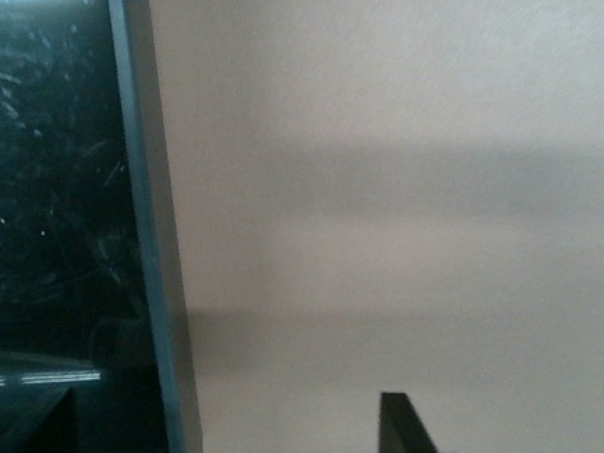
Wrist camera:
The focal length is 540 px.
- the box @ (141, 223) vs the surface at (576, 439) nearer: the box @ (141, 223)
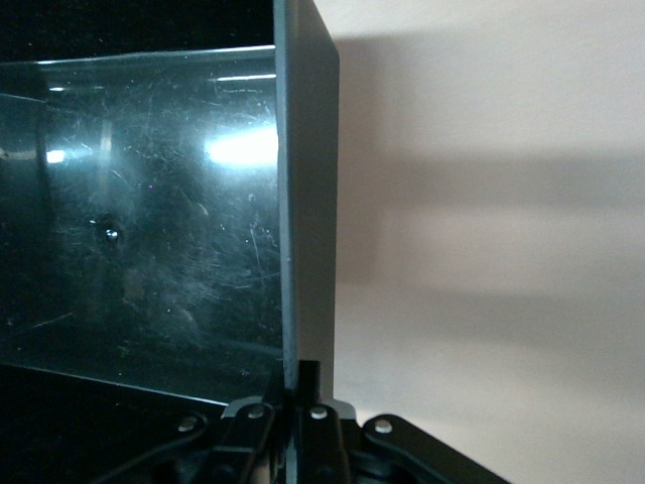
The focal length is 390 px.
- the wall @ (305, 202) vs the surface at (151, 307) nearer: the wall @ (305, 202)
